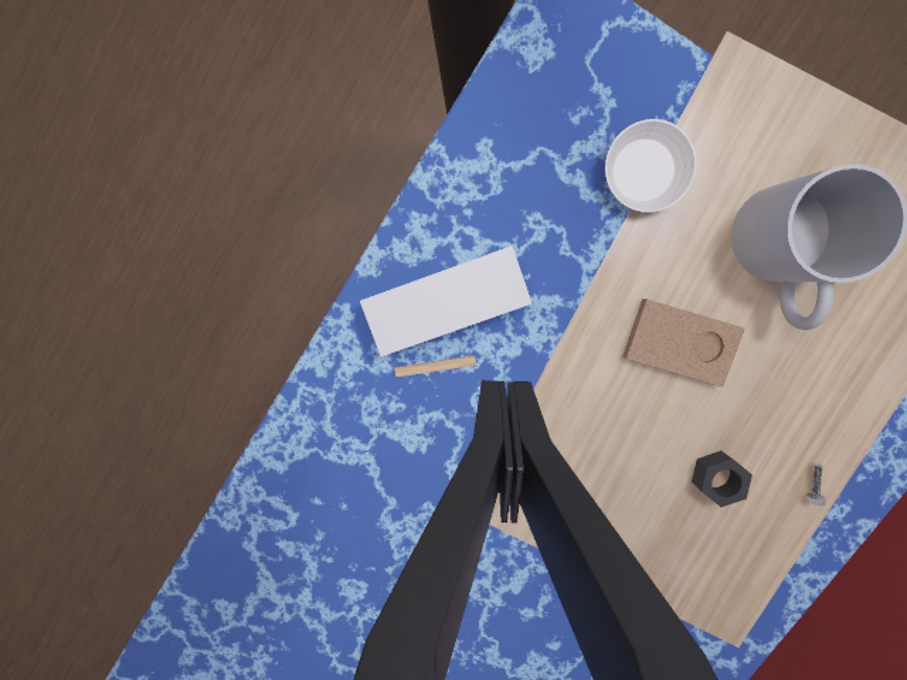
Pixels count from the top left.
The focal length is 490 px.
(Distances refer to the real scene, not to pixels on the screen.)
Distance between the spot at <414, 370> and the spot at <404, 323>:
0.057 m
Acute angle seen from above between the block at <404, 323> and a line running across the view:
20°
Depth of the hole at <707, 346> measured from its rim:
0.005 m
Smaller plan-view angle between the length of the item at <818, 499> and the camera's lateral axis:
90°
